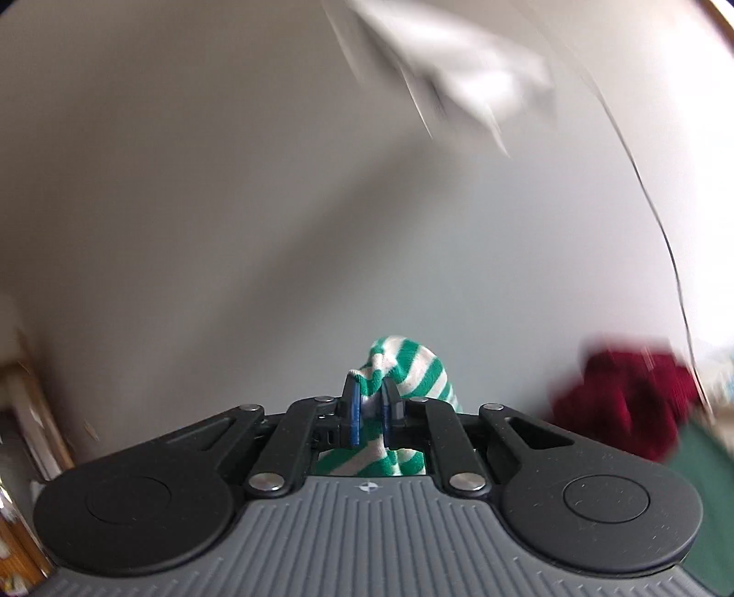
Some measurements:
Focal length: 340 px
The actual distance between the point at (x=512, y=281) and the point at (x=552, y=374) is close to nineteen centimetres.
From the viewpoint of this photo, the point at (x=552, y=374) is fifty-seven centimetres away.
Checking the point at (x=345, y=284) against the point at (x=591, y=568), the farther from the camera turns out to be the point at (x=345, y=284).
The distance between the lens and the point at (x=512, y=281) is fifty-seven centimetres.
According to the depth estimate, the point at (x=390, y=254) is sixty-two centimetres from the camera.
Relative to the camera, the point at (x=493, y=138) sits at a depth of fifty-four centimetres.
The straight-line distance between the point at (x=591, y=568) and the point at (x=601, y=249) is sixty-four centimetres.
